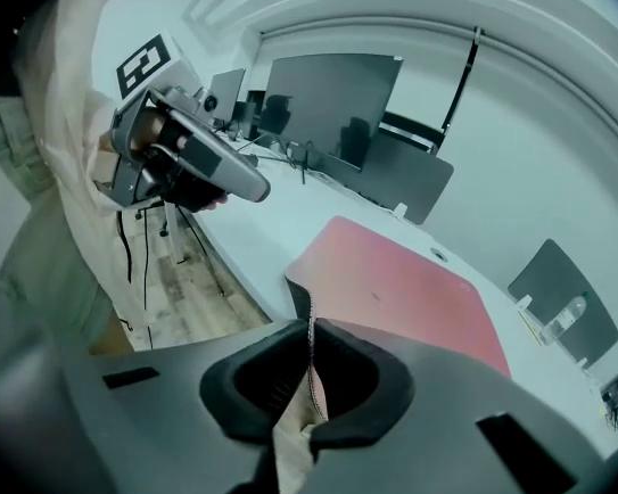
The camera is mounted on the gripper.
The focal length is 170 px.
Query: The desk mat at [408, 298]: how much farther than the spot at pixel [174, 143], in millimeters?
Result: 144
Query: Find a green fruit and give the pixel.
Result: not found
Query: Give the depth of the spot at pixel [327, 302] relative to the camera. (Unit: millimeters)
Result: 205
